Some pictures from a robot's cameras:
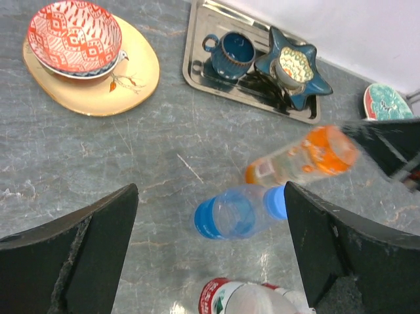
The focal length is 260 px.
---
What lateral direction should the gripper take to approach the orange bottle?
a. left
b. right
b
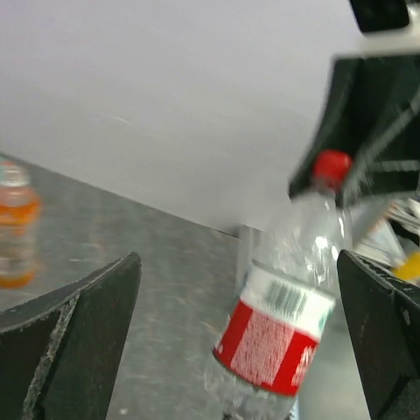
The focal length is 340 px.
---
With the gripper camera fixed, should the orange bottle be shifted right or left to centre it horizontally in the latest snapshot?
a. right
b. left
a
